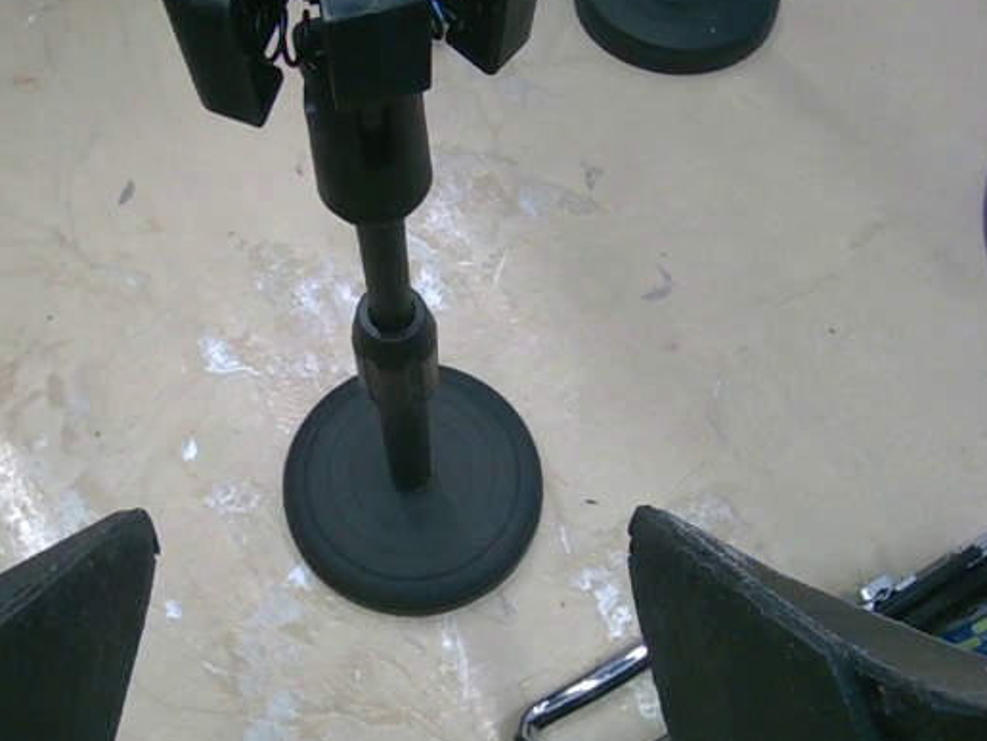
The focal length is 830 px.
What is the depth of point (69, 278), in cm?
41.0
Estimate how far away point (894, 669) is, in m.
0.07
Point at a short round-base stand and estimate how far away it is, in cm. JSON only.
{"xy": [676, 12], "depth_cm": 43.7}
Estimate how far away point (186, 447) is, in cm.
37.3
